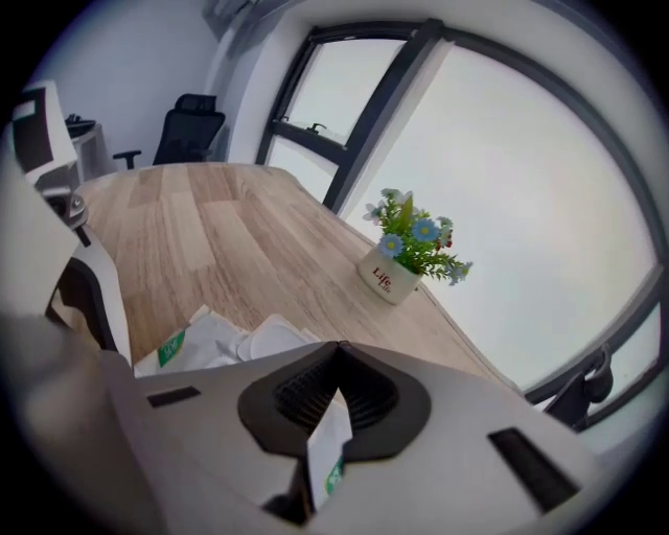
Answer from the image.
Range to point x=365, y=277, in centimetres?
31.0 centimetres
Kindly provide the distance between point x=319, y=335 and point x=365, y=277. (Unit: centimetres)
15.4 centimetres
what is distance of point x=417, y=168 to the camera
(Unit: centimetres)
58.9 centimetres
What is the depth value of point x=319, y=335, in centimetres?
19.7 centimetres
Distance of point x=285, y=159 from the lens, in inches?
39.6 inches
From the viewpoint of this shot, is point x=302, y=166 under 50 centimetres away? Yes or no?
no
